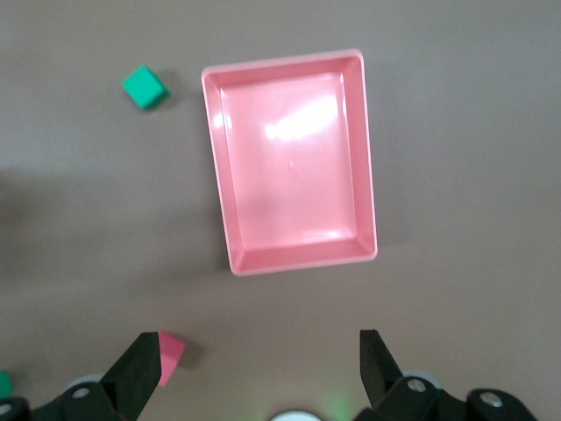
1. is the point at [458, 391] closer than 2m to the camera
yes
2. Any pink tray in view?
yes
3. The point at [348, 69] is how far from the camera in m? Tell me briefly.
That's 0.558m.
